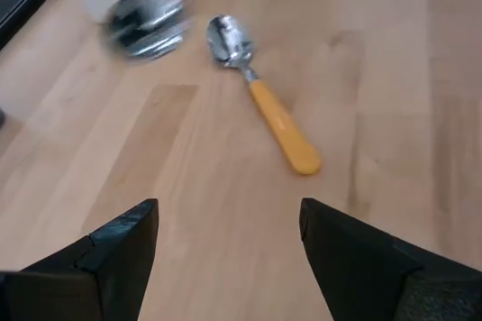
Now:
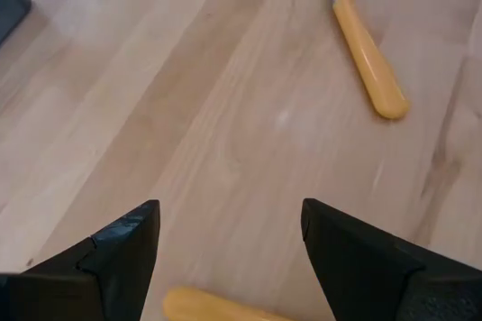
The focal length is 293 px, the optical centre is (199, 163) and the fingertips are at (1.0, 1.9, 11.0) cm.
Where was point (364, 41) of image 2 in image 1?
[278, 110]
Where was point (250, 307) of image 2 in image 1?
out of view
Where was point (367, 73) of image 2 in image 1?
[283, 138]
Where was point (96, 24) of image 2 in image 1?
[63, 123]
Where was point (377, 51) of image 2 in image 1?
[289, 118]
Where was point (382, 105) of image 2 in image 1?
[300, 164]
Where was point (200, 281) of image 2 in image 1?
out of view
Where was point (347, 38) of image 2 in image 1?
[263, 111]
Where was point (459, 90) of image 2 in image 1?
[359, 141]
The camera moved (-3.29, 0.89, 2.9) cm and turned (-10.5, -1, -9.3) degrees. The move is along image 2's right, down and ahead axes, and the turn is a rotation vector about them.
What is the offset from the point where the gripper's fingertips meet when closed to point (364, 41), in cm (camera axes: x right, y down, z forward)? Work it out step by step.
Match in image 1: (278, 110)
Lens distortion: small
With the camera's turn undone = (278, 110) rotated by (10.5, 1, 9.3) degrees = (300, 67)
Parallax in x = 300 - 364 = -64 px
Pixels from centre = 300 - 199 = 101 px
Depth = (focal length * move right - pixels from centre * move ahead) / parallax = (293 * (-3.29) - 101 * 2.9) / (-64) = (-963.97 - 292.9) / (-64) = -1256.87 / (-64) = 19.6 cm
Right of the camera ~ 11.1 cm
Down from the camera ~ -8.4 cm
Offset = (right, down, depth) - fingertips = (11.1, -8.4, 19.6) - (1.0, 1.9, 11.0) = (10.1, -10.3, 8.6) cm
Between the fingers? no
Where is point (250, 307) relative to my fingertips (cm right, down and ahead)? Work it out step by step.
Match in image 1: out of view, so can't triangulate
Estimated depth ~ 14.4 cm
Right of the camera = (x - centre x) * depth / focal length = (250 - 199) * 14.4 / 293 = 2.5 cm
Down from the camera = (y - centre y) * depth / focal length = (307 - 163) * 14.4 / 293 = 7.1 cm
Offset = (right, down, depth) - fingertips = (2.5, 7.1, 14.4) - (1.0, 1.9, 11.0) = (1.5, 5.2, 3.4) cm
Between the fingers? no
